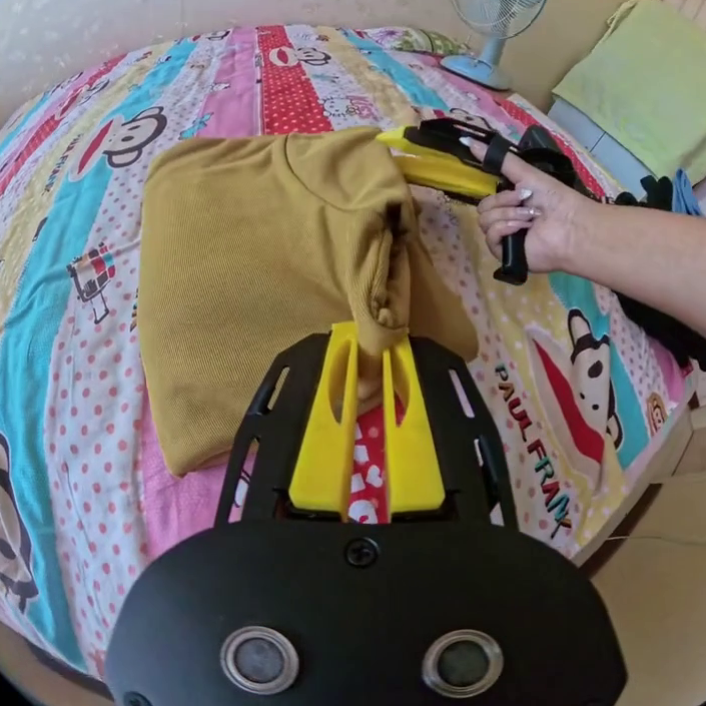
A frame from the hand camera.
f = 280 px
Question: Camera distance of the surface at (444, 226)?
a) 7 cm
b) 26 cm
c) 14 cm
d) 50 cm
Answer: b

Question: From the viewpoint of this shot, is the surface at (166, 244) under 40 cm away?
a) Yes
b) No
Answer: a

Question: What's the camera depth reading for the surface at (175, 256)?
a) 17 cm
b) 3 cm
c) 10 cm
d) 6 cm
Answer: a

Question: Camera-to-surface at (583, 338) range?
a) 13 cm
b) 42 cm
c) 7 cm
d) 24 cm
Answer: d

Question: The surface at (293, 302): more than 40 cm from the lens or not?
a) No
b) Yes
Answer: a

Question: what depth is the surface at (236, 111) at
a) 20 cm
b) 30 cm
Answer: b

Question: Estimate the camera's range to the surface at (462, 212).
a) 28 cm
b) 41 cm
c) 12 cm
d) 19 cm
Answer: a

